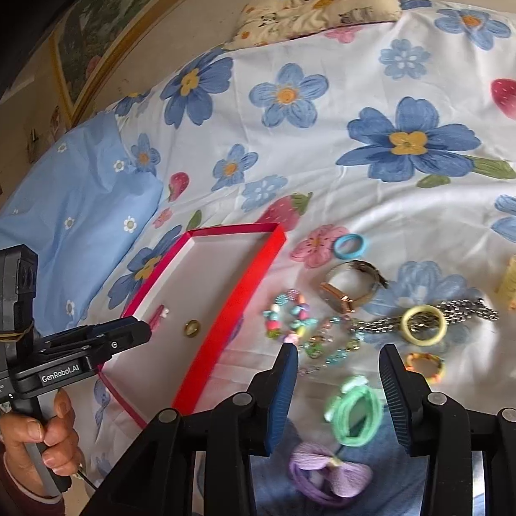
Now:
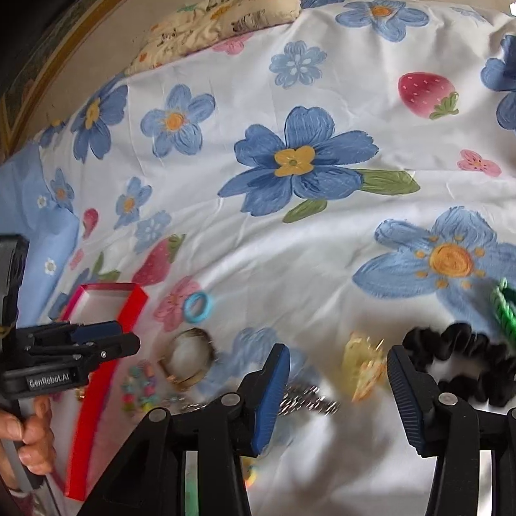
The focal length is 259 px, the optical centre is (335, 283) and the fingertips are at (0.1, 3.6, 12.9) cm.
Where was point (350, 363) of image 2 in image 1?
[509, 280]
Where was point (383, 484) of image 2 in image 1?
out of view
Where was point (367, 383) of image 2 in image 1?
out of view
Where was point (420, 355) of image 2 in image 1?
out of view
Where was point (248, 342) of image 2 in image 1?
[413, 271]
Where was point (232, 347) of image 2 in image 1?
[397, 275]
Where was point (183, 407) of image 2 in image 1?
[350, 326]
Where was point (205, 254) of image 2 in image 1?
[345, 208]
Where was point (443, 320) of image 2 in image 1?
out of view
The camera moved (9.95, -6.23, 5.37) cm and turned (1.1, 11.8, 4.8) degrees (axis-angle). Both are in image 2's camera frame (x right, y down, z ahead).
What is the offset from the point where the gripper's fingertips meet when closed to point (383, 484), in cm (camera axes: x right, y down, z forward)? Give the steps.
Match in image 1: out of view, so can't triangulate
Estimated depth ≈ 11.1 cm
Right of the camera ≈ 2.7 cm
Down from the camera ≈ 11.4 cm
From the fingertips = (right, down, depth) - fingertips = (2.7, 11.4, 11.1) - (0.1, 3.6, 12.9) = (2.6, 7.8, -1.8) cm
Between the fingers? no
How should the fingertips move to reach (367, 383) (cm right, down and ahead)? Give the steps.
Match in image 1: out of view, so can't triangulate
Estimated depth ≈ 15.5 cm
Right of the camera ≈ 2.0 cm
Down from the camera ≈ 6.4 cm
From the fingertips = (right, down, depth) - fingertips = (2.0, 6.4, 15.5) - (0.1, 3.6, 12.9) = (1.9, 2.8, 2.6) cm
Between the fingers? no
